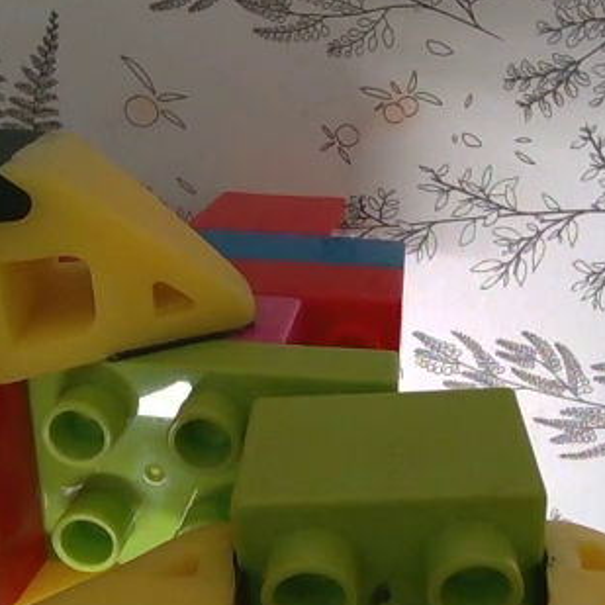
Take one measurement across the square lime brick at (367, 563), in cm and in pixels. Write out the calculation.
True span ≈ 3.1 cm
Edge pixels: (240, 570), (543, 555)
Span in pixels = √((543 − 240)² + (570 − 555)²) = 303 px
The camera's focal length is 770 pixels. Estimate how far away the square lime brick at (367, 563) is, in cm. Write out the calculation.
Depth = focal length × true span ÷ span in pixels = 770 × 3.1 ÷ 303 = 7.9 cm
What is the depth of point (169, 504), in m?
0.102
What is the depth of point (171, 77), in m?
0.189
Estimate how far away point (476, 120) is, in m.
0.189
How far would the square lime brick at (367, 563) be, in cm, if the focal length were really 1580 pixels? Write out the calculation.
Depth = focal length × true span ÷ span in pixels = 1580 × 3.1 ÷ 303 = 16.2 cm
